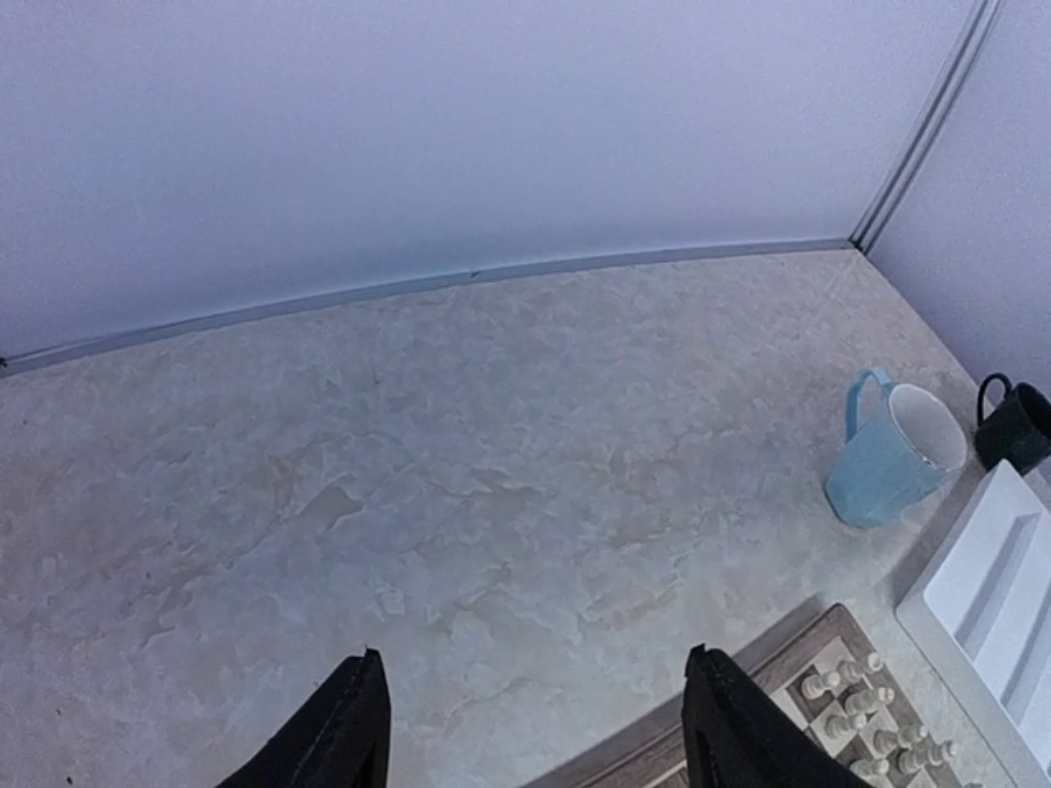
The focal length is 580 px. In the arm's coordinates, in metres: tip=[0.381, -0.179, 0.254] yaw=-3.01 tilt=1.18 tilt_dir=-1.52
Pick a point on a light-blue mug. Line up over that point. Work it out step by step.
Light-blue mug: pixel (910, 447)
Where the gripper would land: (452, 771)
Gap right in the picture ≈ 0.302 m
Gap up in the picture ≈ 0.173 m
Picture right, in the arm's axes = (cos(yaw), sin(yaw)) = (cos(-3.01), sin(-3.01)) = (-0.991, -0.131)
Picture up, in the arm's axes = (-sin(yaw), cos(yaw)) = (0.131, -0.991)
Move = gap right × picture right + gap up × picture up = 0.302 × (-0.991, -0.131) + 0.173 × (0.131, -0.991) = (-0.277, -0.211) m
Target = tip + move = (0.381, -0.179) + (-0.277, -0.211) = (0.104, -0.390) m
Distance to move = √((-0.277)² + (-0.211)²) = 0.348 m
Lined up before the move (within 0.02 m)? 0.348 ≥ 0.02, so no
